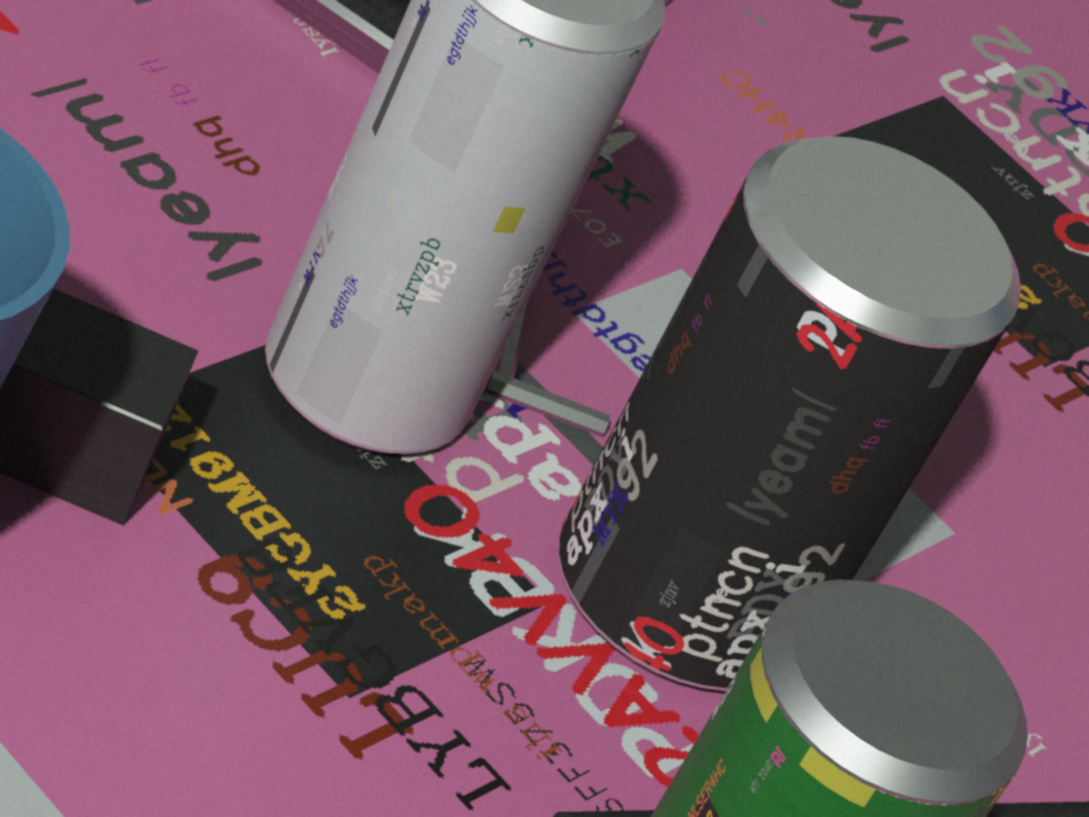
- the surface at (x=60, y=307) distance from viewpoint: 77.7 centimeters
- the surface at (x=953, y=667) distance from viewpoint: 63.9 centimeters
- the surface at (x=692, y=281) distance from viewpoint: 77.5 centimeters
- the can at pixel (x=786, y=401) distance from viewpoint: 75.0 centimeters
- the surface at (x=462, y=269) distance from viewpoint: 78.7 centimeters
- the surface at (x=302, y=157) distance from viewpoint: 90.2 centimeters
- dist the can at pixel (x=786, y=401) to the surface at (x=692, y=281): 4.1 centimeters
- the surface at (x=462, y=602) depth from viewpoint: 80.4 centimeters
